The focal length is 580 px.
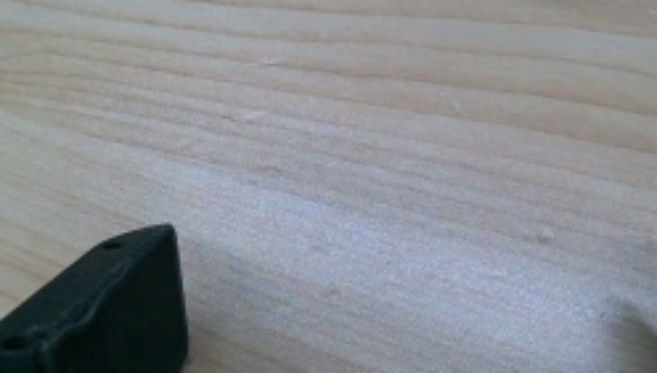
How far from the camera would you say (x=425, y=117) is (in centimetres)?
12.3

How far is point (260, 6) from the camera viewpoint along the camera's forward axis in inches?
5.66

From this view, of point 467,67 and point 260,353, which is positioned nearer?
point 260,353

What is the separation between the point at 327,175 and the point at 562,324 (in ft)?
0.175

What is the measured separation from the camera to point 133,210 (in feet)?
0.383

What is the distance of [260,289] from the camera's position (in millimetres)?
106

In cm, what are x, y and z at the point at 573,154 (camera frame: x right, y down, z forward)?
(5.1, -0.7, 11.6)

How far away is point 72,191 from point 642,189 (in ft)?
0.374

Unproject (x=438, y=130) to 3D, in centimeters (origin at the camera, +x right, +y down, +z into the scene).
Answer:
(2.3, -1.2, 12.1)

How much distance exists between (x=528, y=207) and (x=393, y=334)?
0.121 feet

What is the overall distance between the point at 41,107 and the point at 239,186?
0.050 metres

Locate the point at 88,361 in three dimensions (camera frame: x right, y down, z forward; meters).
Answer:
(-0.026, 0.019, 0.064)

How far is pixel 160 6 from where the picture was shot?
146 millimetres

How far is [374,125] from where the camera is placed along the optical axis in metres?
0.123

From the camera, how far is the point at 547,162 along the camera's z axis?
0.115 meters

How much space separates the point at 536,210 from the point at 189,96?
0.254ft

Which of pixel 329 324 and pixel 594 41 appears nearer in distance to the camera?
pixel 329 324

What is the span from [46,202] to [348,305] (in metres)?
0.064

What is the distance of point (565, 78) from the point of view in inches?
4.96

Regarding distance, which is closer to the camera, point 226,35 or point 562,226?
point 562,226

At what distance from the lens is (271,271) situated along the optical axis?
108 millimetres
